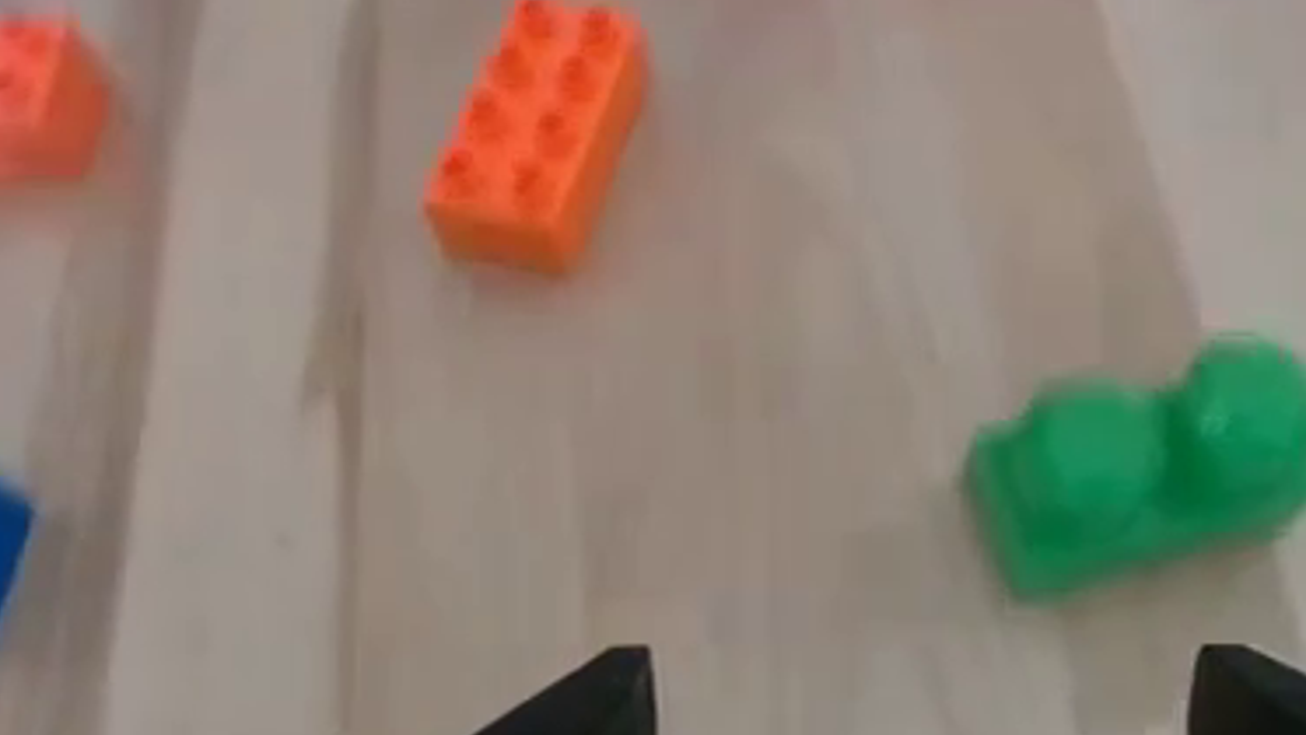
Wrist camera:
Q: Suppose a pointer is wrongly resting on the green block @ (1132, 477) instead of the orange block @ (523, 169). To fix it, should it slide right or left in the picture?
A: left
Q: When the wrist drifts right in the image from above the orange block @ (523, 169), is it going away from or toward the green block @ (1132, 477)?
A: toward
